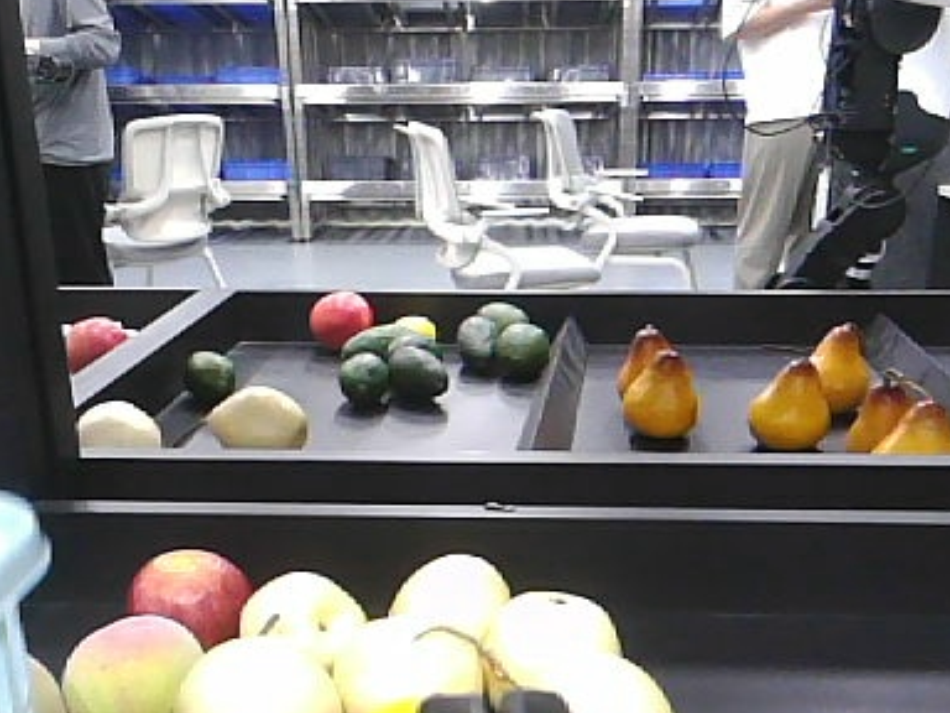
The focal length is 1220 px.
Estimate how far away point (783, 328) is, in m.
1.600
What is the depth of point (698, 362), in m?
1.532
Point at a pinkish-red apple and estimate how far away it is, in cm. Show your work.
Location: (337, 315)
Endpoints: (313, 335), (365, 298)
Apparent span = √((365 − 313)² + (335 − 298)²) = 64 px
True span ≈ 8.3 cm
Depth = focal length × true span ÷ apparent span = 1220 × 8.3 ÷ 64 = 158.2 cm
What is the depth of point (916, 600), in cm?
84.5
